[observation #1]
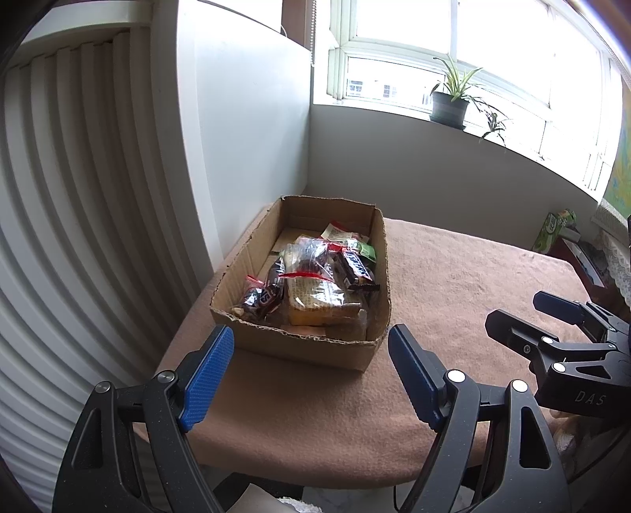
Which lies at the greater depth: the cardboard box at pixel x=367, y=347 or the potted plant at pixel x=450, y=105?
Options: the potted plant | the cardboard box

the potted plant

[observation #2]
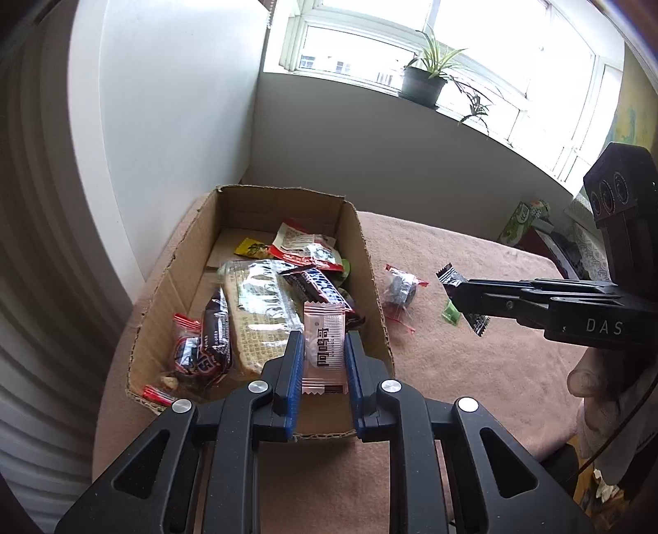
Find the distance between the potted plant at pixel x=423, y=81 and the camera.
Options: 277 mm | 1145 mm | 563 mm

563 mm

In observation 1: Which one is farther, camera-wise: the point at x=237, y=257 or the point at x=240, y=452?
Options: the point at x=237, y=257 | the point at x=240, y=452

the point at x=237, y=257

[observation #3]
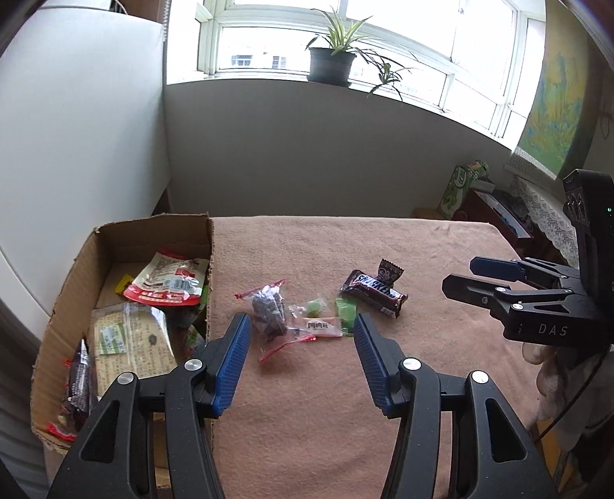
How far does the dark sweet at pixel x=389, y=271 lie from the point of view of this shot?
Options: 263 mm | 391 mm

263 mm

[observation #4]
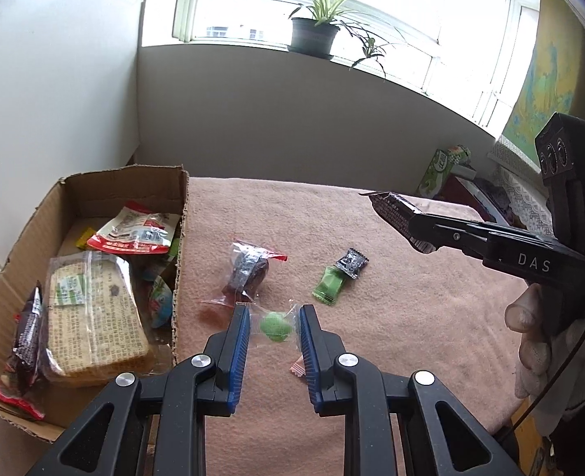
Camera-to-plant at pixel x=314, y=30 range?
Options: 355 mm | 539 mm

539 mm

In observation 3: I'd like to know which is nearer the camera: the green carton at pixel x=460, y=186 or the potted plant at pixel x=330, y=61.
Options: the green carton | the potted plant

the potted plant

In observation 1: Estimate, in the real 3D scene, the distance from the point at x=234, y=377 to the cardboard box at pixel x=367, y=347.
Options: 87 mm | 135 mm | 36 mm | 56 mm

135 mm

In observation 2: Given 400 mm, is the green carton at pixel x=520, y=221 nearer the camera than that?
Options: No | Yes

No

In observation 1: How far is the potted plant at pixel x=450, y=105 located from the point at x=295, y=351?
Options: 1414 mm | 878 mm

878 mm

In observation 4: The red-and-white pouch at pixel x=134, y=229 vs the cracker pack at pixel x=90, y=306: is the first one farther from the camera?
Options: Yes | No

Yes

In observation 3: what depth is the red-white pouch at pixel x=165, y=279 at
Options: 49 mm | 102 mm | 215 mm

215 mm

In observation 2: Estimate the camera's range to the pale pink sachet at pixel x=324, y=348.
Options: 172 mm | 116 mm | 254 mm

116 mm

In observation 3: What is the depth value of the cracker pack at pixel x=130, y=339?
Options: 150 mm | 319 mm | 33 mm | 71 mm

150 mm

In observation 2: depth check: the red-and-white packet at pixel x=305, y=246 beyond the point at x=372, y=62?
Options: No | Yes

No

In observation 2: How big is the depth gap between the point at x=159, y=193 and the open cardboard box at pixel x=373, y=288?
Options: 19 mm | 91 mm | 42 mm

42 mm

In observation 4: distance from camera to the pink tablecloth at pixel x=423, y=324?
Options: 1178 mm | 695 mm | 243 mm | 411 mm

243 mm

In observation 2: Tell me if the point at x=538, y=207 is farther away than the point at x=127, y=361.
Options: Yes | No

Yes

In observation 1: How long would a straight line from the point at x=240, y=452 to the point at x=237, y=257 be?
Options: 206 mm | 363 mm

206 mm

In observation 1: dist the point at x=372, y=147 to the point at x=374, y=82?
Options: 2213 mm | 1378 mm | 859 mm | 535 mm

859 mm

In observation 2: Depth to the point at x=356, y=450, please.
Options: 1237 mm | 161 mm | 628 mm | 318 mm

161 mm

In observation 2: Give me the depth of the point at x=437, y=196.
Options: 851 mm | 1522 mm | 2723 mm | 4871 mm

851 mm

